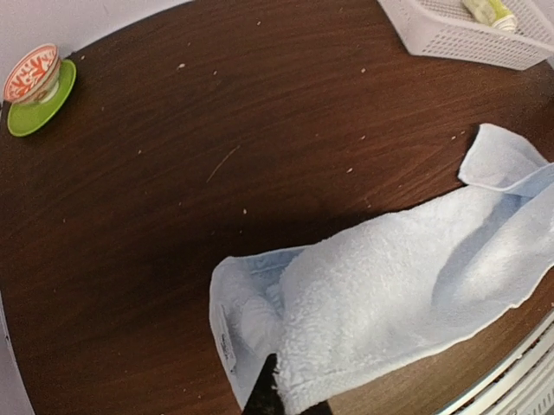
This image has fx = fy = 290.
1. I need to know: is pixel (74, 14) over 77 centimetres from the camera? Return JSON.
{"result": false}
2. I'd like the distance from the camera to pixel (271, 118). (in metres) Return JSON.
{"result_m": 0.330}
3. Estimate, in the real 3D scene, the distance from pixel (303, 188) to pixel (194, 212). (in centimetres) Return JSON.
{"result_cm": 11.8}
